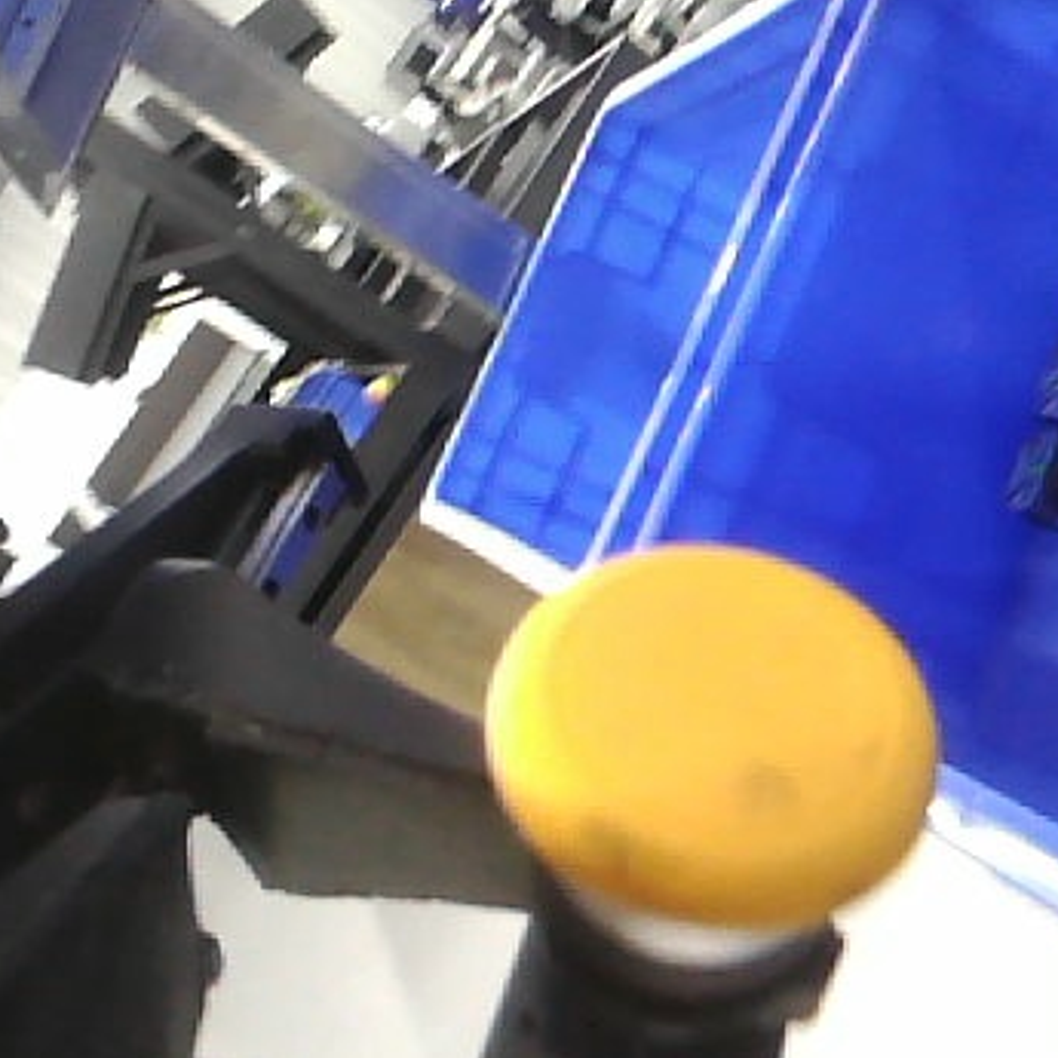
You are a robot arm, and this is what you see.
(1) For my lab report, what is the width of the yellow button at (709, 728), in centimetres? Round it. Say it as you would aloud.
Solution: Four centimetres
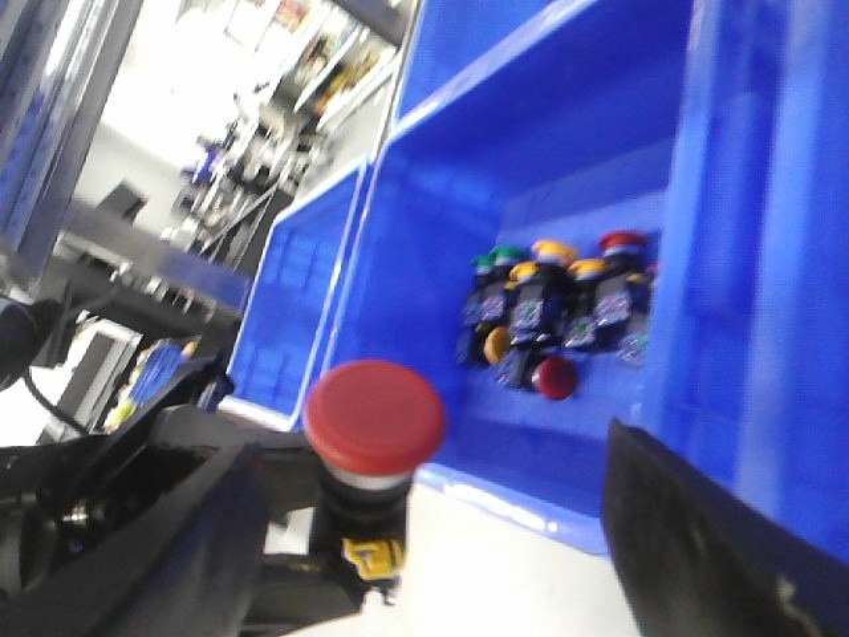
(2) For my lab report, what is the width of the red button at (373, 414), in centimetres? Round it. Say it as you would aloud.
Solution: Four centimetres
